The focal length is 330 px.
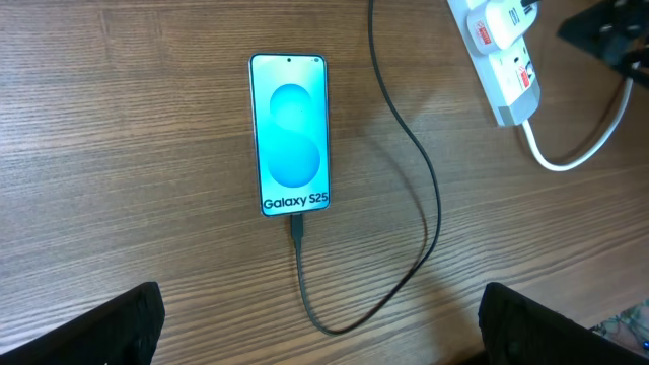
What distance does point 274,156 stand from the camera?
0.988 ft

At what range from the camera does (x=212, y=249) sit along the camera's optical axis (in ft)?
0.99

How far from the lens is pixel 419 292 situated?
40.8 centimetres

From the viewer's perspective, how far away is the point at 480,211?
42.4cm

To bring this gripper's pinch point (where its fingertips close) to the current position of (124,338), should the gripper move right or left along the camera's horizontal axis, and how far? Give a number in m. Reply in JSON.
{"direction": "left", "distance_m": 0.046}

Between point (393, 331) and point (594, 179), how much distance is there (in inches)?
15.78

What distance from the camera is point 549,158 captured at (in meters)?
0.46

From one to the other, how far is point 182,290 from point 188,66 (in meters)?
0.20

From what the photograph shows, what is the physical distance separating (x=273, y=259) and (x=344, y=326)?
124 mm

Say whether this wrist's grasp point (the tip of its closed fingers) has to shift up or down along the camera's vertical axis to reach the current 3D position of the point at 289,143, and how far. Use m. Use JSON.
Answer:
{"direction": "up", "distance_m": 0.071}

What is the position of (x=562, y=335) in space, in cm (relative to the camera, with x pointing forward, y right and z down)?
(6.5, 4.7, 3.0)

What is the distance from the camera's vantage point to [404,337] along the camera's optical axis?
41.1 centimetres

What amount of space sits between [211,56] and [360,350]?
0.35 metres

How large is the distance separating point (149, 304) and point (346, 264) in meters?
0.29

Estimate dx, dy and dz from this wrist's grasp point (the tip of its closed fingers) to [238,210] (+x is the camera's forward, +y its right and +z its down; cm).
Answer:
(21.0, -7.9, -0.9)

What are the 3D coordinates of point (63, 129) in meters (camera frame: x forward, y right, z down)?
(0.245, -0.197, -0.041)

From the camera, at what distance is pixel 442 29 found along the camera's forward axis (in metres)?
0.36

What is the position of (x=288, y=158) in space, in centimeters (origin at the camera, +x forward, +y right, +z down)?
(30.6, -3.4, -2.3)

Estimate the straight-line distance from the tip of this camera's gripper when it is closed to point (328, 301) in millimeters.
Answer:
280

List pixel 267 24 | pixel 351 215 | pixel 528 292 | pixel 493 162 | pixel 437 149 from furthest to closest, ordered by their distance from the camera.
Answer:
pixel 528 292
pixel 493 162
pixel 437 149
pixel 351 215
pixel 267 24

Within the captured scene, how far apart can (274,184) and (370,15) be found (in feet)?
0.62

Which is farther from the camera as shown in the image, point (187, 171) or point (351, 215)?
point (351, 215)

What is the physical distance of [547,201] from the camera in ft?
1.55

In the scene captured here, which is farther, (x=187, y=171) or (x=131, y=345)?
(x=187, y=171)

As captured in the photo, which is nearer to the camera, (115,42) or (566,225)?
(115,42)

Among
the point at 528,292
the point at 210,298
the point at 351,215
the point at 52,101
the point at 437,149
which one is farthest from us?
the point at 528,292

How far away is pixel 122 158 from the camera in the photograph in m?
0.26
